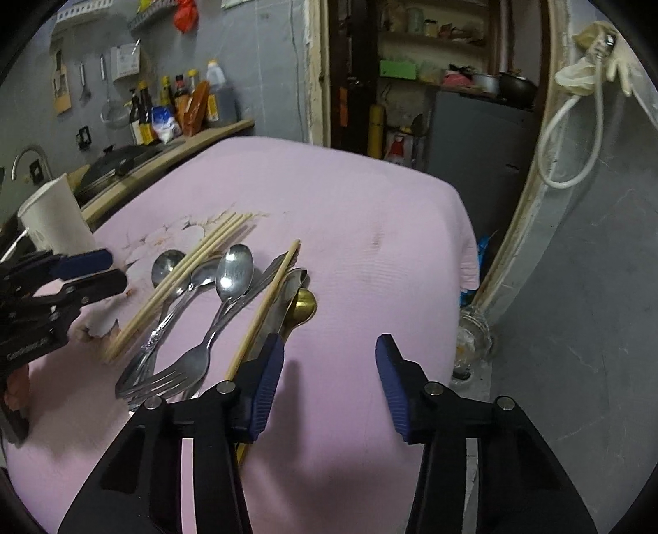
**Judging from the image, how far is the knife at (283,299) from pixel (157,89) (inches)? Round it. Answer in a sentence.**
The 3D distance between the knife at (283,299) and pixel (157,89) comes to 40in.

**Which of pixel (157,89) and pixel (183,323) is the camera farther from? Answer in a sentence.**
Of pixel (157,89) and pixel (183,323), the more remote from the camera is pixel (157,89).

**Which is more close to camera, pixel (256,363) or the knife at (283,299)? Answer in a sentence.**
Between the knife at (283,299) and pixel (256,363), the nearer to the camera turns out to be pixel (256,363).

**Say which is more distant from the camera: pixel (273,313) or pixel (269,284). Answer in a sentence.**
Comparing pixel (273,313) with pixel (269,284), the object at greater depth is pixel (269,284).

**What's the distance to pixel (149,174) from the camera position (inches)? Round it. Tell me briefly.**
Measured from the camera, pixel (149,174) is 18in away.

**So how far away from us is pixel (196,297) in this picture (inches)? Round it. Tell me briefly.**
Pixel (196,297) is at a depth of 7in.

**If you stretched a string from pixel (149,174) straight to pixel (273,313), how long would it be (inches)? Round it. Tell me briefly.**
A string stretched from pixel (149,174) to pixel (273,313) would measure 21in.

